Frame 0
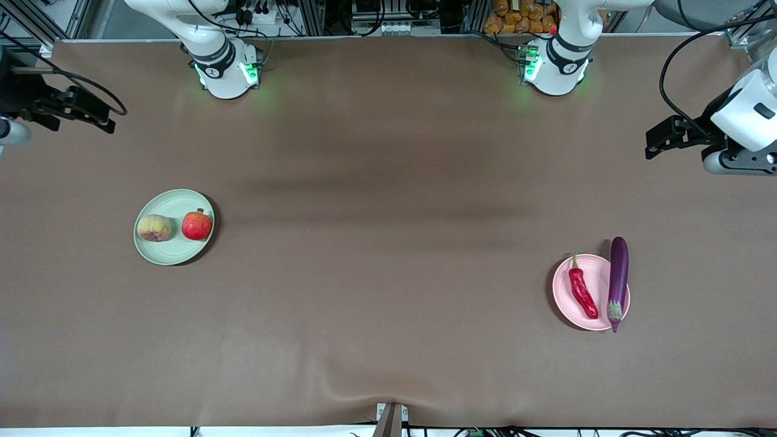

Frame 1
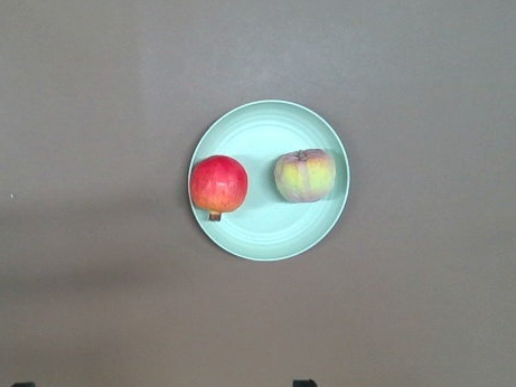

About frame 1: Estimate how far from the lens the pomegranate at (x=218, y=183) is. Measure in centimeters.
55.2 centimetres.
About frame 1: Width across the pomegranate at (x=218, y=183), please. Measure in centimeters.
7.9 centimetres.
